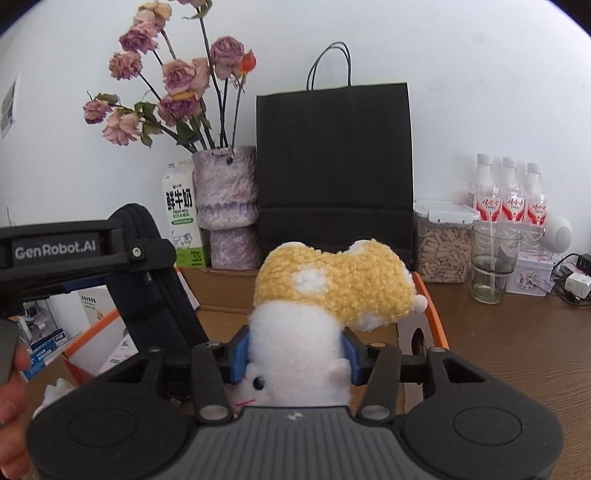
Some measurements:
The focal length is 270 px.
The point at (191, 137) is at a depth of 43.5 cm.
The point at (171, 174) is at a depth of 50.3 cm.
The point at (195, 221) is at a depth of 52.8 cm.
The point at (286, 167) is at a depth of 42.3 cm.
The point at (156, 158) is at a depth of 60.1 cm.
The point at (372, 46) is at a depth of 38.5 cm.
